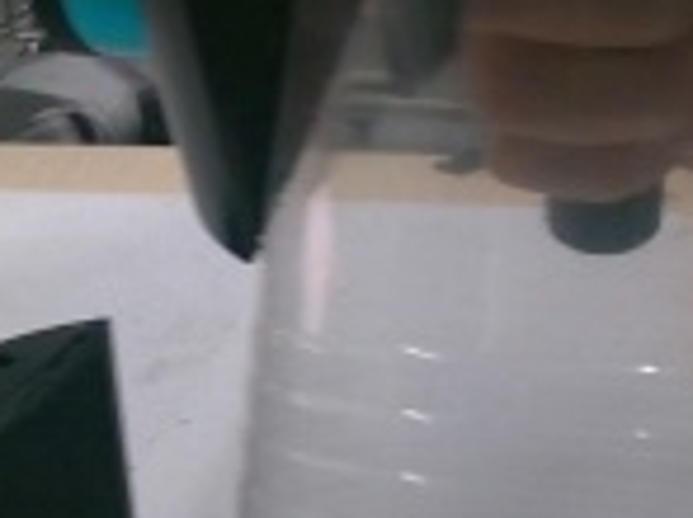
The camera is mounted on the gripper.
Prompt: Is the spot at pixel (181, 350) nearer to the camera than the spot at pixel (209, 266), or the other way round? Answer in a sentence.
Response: Of the spot at pixel (209, 266) and the spot at pixel (181, 350), the camera is closer to the spot at pixel (181, 350).

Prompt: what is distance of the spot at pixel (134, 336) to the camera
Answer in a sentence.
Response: The image puts the spot at pixel (134, 336) at a depth of 409 mm.

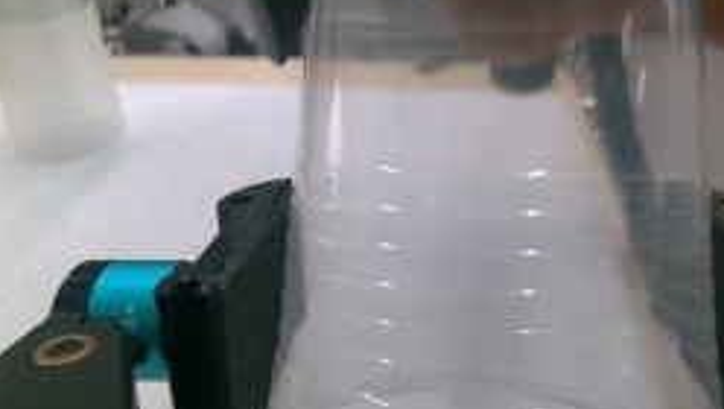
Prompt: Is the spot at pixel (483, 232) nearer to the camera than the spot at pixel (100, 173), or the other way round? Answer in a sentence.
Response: Of the spot at pixel (100, 173) and the spot at pixel (483, 232), the camera is closer to the spot at pixel (483, 232).

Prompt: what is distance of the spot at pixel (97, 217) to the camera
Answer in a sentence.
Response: The image puts the spot at pixel (97, 217) at a depth of 375 mm.

